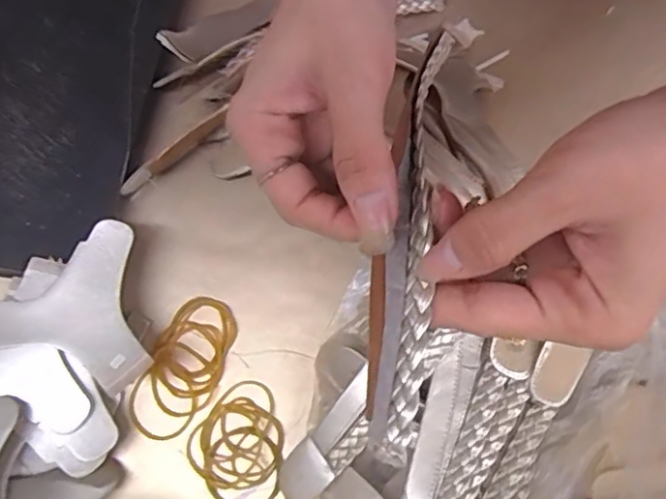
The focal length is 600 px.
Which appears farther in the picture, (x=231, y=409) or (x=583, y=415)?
(x=231, y=409)

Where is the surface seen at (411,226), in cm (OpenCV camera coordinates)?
(2.9, -0.9, 22.3)

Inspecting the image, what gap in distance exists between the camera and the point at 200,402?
1.206ft

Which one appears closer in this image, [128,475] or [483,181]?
[483,181]

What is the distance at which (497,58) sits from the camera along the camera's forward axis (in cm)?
40.7

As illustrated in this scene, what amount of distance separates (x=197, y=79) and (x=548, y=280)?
284 mm

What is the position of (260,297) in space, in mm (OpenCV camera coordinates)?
(-45, 28, 381)

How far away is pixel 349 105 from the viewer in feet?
0.681

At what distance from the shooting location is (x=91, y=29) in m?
0.394

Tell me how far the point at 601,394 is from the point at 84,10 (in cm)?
39.6

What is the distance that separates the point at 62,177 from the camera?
1.234 feet

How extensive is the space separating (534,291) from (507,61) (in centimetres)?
26.1

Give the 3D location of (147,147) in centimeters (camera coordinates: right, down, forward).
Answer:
(-11.8, -6.6, 38.0)

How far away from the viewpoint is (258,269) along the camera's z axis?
1.261ft

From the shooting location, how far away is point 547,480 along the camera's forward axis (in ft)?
1.017

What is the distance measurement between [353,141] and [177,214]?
21.2cm

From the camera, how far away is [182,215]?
390mm

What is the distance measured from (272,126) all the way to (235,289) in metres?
0.176

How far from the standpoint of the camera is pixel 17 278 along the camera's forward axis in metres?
0.358

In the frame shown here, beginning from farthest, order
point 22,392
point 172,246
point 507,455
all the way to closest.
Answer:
point 172,246 → point 22,392 → point 507,455

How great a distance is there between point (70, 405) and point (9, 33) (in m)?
0.248

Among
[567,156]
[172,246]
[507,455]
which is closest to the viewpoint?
[567,156]

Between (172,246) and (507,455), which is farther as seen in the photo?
(172,246)
